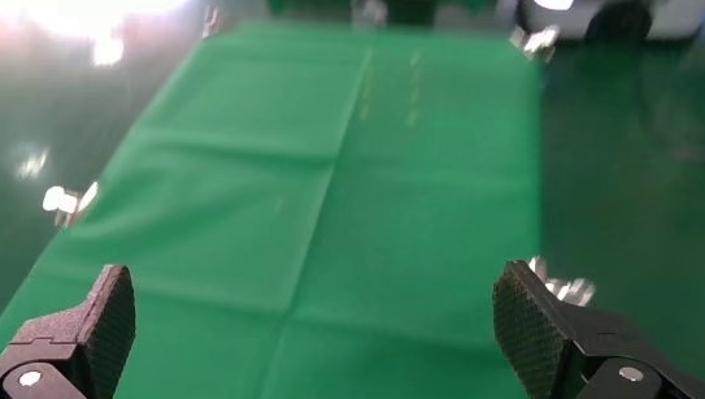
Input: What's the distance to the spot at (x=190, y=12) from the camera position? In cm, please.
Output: 108.8 centimeters.
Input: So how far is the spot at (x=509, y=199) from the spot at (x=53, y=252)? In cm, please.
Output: 56.6 centimeters.
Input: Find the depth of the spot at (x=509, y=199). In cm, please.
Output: 74.6 centimeters.
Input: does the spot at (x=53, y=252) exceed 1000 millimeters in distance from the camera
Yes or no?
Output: No.
